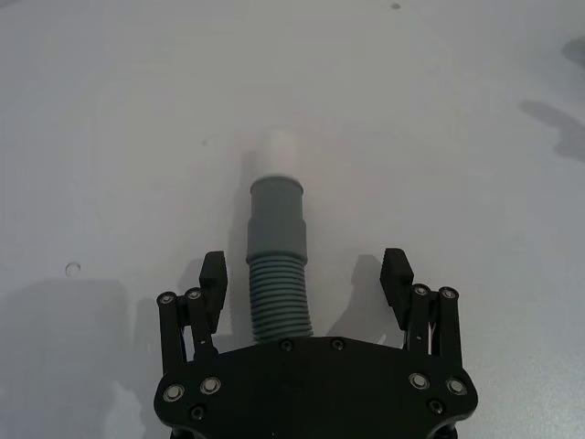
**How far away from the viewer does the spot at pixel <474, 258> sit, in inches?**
6.4 in

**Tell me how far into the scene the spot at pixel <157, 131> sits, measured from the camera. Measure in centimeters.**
19.7 cm

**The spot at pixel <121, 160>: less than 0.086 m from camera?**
nope

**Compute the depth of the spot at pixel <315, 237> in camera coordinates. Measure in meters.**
0.166 m

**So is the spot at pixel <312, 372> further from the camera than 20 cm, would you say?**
nope

